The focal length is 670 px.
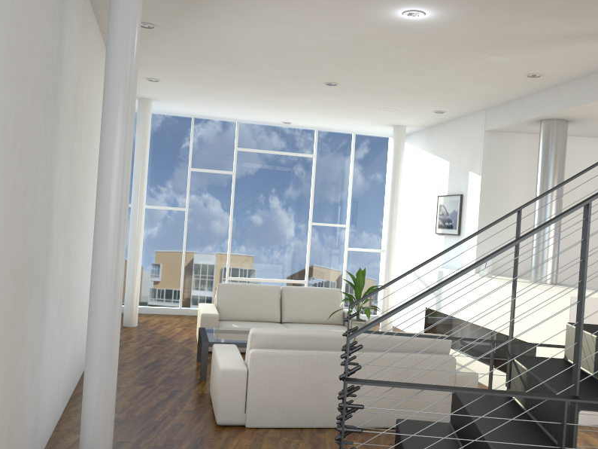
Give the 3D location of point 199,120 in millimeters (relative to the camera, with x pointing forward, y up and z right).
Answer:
(8211, 1277, -1215)

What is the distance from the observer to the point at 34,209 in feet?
8.75

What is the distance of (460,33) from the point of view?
4.00m

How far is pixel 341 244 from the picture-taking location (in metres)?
8.60

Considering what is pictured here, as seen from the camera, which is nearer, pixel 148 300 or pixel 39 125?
pixel 39 125

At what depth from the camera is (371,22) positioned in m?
3.92

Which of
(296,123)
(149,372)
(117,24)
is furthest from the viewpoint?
(296,123)

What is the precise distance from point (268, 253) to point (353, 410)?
247 inches

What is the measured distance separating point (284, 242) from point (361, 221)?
1047 millimetres

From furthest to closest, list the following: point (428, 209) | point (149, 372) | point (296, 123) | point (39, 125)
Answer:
point (296, 123) > point (428, 209) > point (149, 372) > point (39, 125)

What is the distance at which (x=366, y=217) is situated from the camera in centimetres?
867

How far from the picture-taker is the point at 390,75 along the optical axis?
5222 millimetres

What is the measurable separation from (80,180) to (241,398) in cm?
162

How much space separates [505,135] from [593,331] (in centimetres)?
384

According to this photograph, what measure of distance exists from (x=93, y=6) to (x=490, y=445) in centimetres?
330

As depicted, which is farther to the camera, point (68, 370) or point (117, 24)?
point (68, 370)

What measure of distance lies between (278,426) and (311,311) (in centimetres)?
276

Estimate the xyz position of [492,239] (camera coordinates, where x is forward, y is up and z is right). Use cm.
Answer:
(630, -15, 184)

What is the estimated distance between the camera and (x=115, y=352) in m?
3.09

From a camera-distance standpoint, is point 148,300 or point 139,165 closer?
point 139,165

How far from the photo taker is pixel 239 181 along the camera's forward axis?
327 inches

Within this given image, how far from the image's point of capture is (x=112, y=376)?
3079 mm

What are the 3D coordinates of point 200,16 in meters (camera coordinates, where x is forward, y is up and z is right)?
(4.06, 1.26, -0.60)
